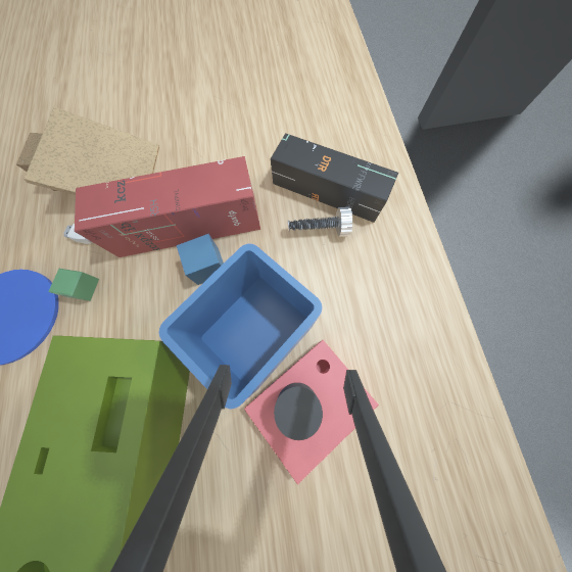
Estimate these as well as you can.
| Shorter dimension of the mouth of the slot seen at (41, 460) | 0.6cm |
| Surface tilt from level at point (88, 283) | 90 degrees |
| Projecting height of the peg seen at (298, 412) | 3.2cm |
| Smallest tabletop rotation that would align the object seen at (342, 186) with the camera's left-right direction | 25 degrees |
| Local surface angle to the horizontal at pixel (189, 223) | 90 degrees |
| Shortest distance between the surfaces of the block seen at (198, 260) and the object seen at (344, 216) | 7.3cm |
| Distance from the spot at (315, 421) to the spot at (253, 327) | 9.7cm |
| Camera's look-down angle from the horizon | 74 degrees |
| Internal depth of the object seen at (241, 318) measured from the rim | 6.7cm |
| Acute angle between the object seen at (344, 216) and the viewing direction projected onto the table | 88 degrees |
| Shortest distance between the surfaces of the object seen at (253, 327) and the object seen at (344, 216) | 4.9cm |
